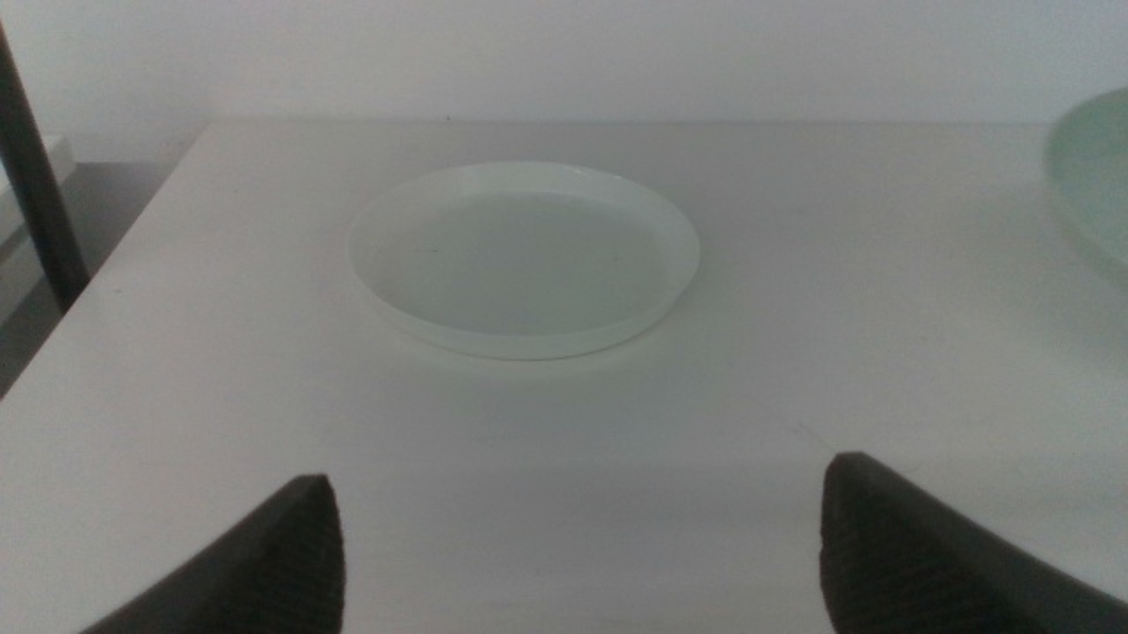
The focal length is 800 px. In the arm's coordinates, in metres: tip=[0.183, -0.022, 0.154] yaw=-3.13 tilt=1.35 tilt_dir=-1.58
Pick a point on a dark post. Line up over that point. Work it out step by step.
Dark post: pixel (36, 176)
Going straight down, the gripper lands: below the image
Offset right in the image: about -0.242 m
Offset up in the image: about 0.267 m
Image right, in the arm's axes = (cos(yaw), sin(yaw)) = (cos(-3.13), sin(-3.13)) = (-1.000, -0.012)
Image up, in the arm's axes = (-sin(yaw), cos(yaw)) = (0.012, -1.000)
Move = offset right * image right + offset up * image up = -0.242 * (-1.000, -0.012) + 0.267 * (0.012, -1.000) = (0.245, -0.264) m
Target = tip + move = (0.183, -0.022) + (0.245, -0.264) = (0.428, -0.286) m
Length of the move = sqrt(0.245^2 + (-0.264)^2) = 0.360 m
Lined up already (within 0.02 m)? 0.360 >= 0.02, so no
